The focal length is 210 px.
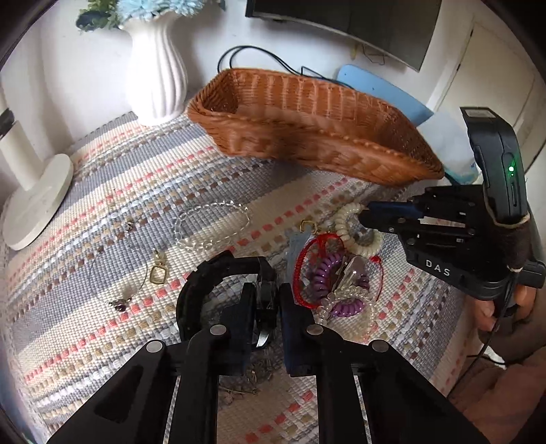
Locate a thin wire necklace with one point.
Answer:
(136, 283)

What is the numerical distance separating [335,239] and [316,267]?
3.5cm

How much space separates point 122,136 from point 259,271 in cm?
28.0

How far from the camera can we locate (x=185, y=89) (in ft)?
0.755

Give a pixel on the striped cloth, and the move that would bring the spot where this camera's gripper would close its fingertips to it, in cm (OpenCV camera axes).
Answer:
[112,191], offset (-16.8, -8.0, 4.8)

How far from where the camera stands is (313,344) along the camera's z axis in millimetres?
73

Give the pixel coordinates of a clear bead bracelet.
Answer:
[211, 225]

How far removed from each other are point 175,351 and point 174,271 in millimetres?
91

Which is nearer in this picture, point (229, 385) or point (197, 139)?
point (229, 385)

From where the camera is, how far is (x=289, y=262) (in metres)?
0.165

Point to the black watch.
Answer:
(215, 281)

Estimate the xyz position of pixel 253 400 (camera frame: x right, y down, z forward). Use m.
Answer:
(-0.010, 0.112, 0.109)

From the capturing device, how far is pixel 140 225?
165mm

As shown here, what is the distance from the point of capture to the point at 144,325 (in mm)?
123

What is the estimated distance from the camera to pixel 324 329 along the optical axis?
0.079 m

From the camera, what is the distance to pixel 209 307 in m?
0.140

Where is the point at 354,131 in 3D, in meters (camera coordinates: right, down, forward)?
(0.133, -0.158, 0.279)

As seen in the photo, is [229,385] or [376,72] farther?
[376,72]

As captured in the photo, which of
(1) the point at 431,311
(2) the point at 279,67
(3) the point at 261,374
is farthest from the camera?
(2) the point at 279,67

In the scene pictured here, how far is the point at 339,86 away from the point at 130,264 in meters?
0.359

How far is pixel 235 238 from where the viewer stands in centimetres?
17.2
